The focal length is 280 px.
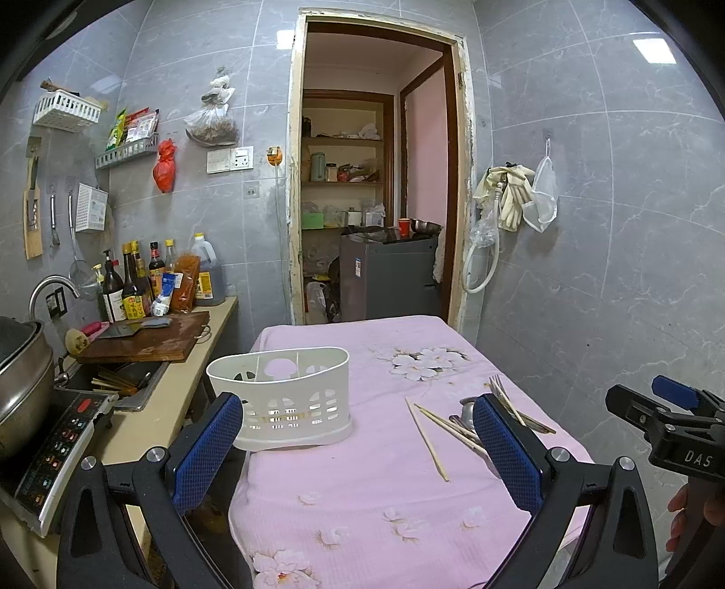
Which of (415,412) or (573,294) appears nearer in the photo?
(415,412)

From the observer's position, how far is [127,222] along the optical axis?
29.50 inches

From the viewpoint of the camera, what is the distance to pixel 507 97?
2.507 feet

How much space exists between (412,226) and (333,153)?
1.095m

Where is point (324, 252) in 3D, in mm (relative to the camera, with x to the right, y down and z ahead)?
(-278, -524, 2258)

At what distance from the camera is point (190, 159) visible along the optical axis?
745mm

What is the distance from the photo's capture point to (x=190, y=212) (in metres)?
0.818

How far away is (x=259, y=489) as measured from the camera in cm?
28.5

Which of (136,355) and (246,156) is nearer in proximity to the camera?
(136,355)

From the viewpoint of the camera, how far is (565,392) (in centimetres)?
74.9

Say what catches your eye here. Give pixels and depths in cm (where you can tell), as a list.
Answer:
- doorway (376, 181): 217.3 cm
- wooden cutting board (145, 338): 56.9 cm
- pink flowered cloth (363, 490): 29.1 cm
- white slotted utensil holder (283, 399): 32.2 cm
- pot (23, 376)
- induction cooker (59, 453)

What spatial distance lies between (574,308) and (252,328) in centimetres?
116.4

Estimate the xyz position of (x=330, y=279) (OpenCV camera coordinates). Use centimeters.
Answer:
(-21.5, -28.1, 214.6)

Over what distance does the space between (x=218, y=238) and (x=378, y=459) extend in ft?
2.908

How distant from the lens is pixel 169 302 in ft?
2.530

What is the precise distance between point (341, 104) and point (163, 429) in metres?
2.493

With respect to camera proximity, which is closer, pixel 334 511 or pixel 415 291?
pixel 334 511

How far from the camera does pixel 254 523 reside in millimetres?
233
